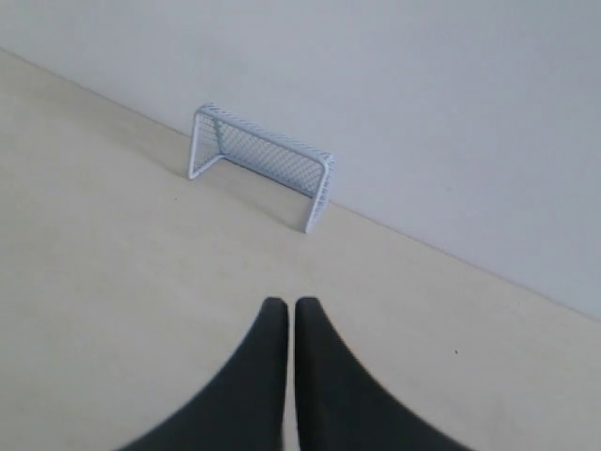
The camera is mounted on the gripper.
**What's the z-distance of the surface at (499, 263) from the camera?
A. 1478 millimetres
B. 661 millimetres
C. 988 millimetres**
B. 661 millimetres

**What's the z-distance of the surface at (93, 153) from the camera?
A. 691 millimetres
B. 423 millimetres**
A. 691 millimetres

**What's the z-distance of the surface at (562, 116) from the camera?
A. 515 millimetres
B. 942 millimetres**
A. 515 millimetres

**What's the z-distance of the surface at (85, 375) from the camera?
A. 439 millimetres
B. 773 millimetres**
A. 439 millimetres

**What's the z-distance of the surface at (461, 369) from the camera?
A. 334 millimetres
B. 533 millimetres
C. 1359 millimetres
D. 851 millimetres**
B. 533 millimetres

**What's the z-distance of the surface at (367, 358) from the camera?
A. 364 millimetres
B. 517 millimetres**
B. 517 millimetres

